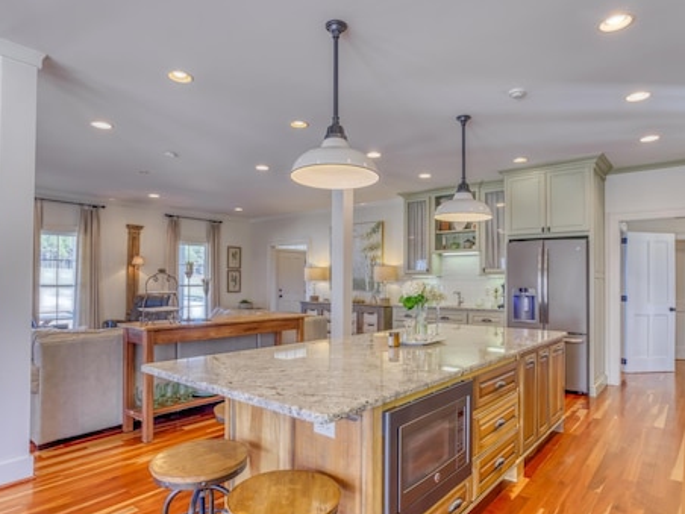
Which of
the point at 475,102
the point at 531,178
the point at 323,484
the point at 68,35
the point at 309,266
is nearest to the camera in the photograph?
the point at 323,484

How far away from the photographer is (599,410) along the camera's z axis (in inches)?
167

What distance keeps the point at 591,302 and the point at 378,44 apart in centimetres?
378

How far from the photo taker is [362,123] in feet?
12.4

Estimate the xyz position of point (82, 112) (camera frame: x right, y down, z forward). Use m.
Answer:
(-2.10, -1.16, 3.67)

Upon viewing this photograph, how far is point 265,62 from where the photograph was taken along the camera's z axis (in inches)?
110

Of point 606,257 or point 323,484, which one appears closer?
point 323,484

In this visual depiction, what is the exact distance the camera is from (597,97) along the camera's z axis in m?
3.19

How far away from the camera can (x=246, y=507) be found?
1.46m

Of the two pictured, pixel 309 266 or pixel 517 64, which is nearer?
pixel 517 64

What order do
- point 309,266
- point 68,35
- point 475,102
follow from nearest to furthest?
point 68,35 → point 475,102 → point 309,266

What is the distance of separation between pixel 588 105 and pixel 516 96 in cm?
62

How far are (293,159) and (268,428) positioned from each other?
140 inches

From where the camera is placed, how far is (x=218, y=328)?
4090 mm

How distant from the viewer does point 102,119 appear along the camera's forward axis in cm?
381

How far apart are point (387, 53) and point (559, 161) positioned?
10.1 feet

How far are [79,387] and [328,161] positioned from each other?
288 cm

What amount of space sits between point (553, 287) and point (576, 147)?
1.53 m

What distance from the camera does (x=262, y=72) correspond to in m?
2.91

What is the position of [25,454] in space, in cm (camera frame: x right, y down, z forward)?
(-195, 122, 275)

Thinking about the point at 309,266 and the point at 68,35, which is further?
the point at 309,266

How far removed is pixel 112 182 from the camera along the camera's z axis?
20.7 ft

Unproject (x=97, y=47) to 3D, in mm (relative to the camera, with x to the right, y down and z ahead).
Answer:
(-1420, -1213, 2646)
